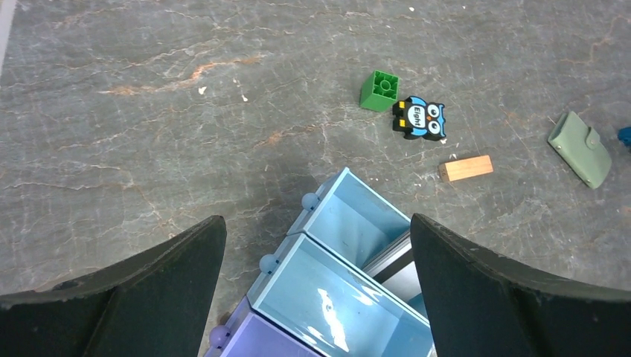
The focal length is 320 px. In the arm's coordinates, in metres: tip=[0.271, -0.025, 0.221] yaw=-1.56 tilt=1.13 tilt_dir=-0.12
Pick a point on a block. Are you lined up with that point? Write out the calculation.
Block: pixel (463, 169)
Where the gripper would land, going straight down: (267, 240)
Gap right in the image ~ 0.251 m
Gap up in the image ~ 0.092 m
Image right, in the arm's axes = (cos(yaw), sin(yaw)) = (cos(-1.56), sin(-1.56)) = (0.011, -1.000)
Image up, in the arm's axes = (-sin(yaw), cos(yaw)) = (1.000, 0.011)
Move = gap right * image right + gap up * image up = 0.251 * (0.011, -1.000) + 0.092 * (1.000, 0.011) = (0.095, -0.250) m
New position = tip + move = (0.271, -0.025) + (0.095, -0.250) = (0.366, -0.275) m
Length of the move = sqrt(0.095**2 + (-0.250)**2) = 0.267 m
Lined up (within 0.02 m)? 0.267 >= 0.02, so no
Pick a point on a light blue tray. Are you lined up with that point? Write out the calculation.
Light blue tray: pixel (321, 299)
Where the gripper would land, going straight down: (267, 240)
Gap right in the image ~ 0.059 m
Gap up in the image ~ -0.063 m
Image right, in the arm's axes = (cos(yaw), sin(yaw)) = (cos(-1.56), sin(-1.56)) = (0.011, -1.000)
Image up, in the arm's axes = (-sin(yaw), cos(yaw)) = (1.000, 0.011)
Move = gap right * image right + gap up * image up = 0.059 * (0.011, -1.000) + (-0.063) * (1.000, 0.011) = (-0.062, -0.060) m
New position = tip + move = (0.271, -0.025) + (-0.062, -0.060) = (0.209, -0.085) m
Length of the move = sqrt((-0.062)**2 + (-0.060)**2) = 0.086 m
Lined up (within 0.02 m)? 0.086 >= 0.02, so no
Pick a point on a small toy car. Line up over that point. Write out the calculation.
Small toy car: pixel (419, 119)
Where the gripper would land, going straight down: (267, 240)
Gap right in the image ~ 0.187 m
Gap up in the image ~ 0.153 m
Image right, in the arm's axes = (cos(yaw), sin(yaw)) = (cos(-1.56), sin(-1.56)) = (0.011, -1.000)
Image up, in the arm's axes = (-sin(yaw), cos(yaw)) = (1.000, 0.011)
Move = gap right * image right + gap up * image up = 0.187 * (0.011, -1.000) + 0.153 * (1.000, 0.011) = (0.155, -0.185) m
New position = tip + move = (0.271, -0.025) + (0.155, -0.185) = (0.426, -0.210) m
Length of the move = sqrt(0.155**2 + (-0.185)**2) = 0.241 m
Already lined up (within 0.02 m)? 0.241 >= 0.02, so no
